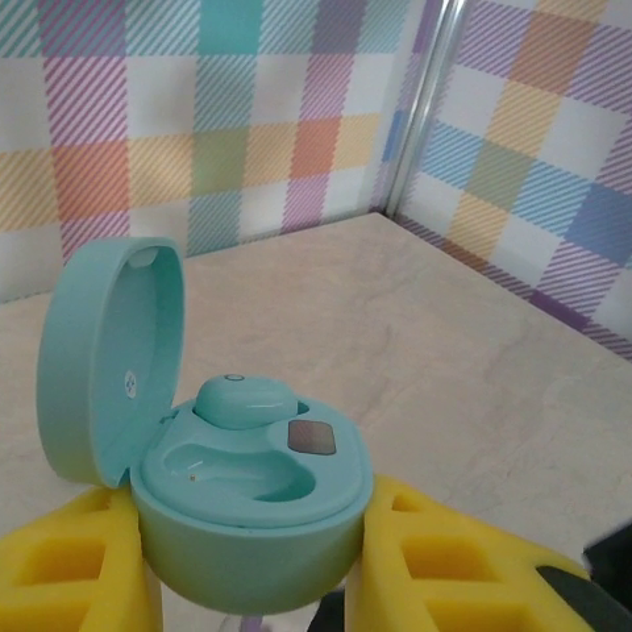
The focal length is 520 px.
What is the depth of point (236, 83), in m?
0.640
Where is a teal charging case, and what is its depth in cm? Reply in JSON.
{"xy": [249, 477], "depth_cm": 8.5}
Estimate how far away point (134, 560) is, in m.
0.065
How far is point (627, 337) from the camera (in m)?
0.716
